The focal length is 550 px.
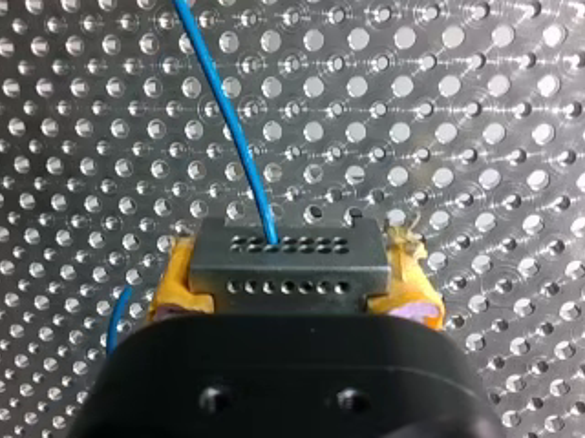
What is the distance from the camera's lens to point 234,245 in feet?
0.414

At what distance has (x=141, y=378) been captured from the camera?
77mm

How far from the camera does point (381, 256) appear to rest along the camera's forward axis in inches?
4.81

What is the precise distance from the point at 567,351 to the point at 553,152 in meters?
0.096

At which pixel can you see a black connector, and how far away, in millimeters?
(286, 256), 122 millimeters

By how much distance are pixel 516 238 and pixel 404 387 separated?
19.7 centimetres

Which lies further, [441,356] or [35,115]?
[35,115]

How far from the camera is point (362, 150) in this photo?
0.259 meters

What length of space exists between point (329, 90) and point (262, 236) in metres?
0.144

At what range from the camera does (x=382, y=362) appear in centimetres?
8.1

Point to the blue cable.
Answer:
(227,117)

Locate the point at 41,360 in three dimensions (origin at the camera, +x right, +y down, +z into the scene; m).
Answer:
(-0.153, 0.086, 0.333)

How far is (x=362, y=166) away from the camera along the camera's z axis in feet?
0.856

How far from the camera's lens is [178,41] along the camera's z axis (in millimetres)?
266

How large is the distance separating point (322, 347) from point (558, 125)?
19.9 centimetres

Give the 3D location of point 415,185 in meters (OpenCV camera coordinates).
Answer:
(0.058, -0.016, 0.257)

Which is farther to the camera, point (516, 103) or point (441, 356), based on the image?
point (516, 103)

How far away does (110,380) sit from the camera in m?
0.079
